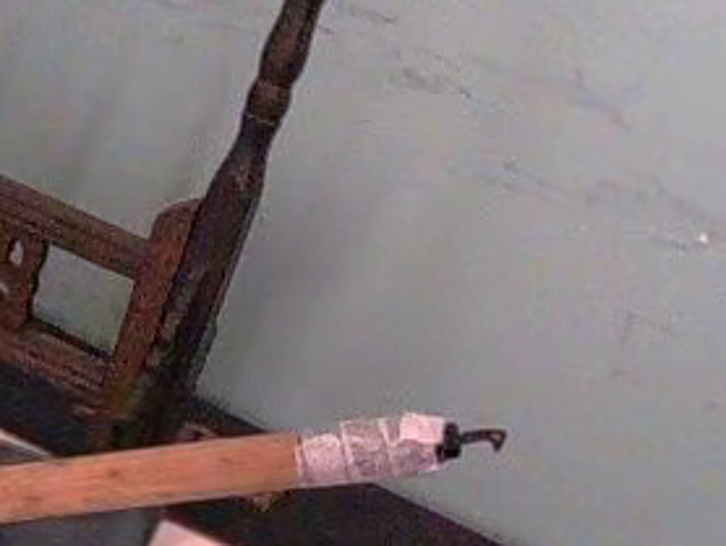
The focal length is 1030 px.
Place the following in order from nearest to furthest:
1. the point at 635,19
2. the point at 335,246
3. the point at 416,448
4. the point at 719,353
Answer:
the point at 416,448
the point at 635,19
the point at 719,353
the point at 335,246

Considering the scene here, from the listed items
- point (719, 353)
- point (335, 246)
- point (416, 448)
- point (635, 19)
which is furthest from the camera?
point (335, 246)

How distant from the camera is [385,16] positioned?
39.6cm

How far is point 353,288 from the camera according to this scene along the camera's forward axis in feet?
1.414

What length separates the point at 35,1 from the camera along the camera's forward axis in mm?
432

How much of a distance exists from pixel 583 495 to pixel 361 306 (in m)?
0.123

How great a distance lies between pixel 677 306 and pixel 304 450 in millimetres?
220

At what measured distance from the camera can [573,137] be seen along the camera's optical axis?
15.37 inches

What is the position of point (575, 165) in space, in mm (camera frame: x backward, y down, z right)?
(-393, -40, 80)

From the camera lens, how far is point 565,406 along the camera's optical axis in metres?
0.421

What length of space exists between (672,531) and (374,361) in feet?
0.471

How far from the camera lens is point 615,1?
14.67 inches

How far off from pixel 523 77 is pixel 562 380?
122 millimetres

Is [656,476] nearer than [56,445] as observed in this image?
No

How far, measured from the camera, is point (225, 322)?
45.1 cm

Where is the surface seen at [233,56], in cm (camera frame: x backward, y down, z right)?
(-41.6, -8.6, -5.2)

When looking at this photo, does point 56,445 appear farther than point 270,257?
No

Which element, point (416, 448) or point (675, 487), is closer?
point (416, 448)

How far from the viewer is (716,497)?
1.365 feet

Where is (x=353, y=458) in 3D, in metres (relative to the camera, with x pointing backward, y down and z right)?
(-0.225, 0.041, -0.002)

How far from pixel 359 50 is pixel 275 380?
0.481 feet

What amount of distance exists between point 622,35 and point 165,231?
18.1 centimetres

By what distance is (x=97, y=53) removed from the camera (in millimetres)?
431
